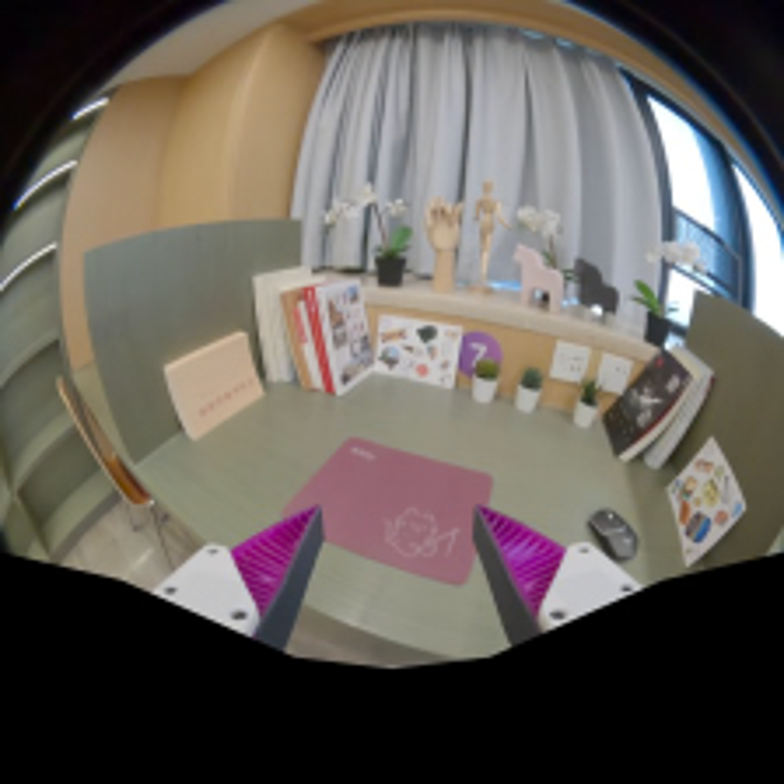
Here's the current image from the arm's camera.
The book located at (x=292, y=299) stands 0.227 m high.
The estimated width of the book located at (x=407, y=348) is 0.139 m.
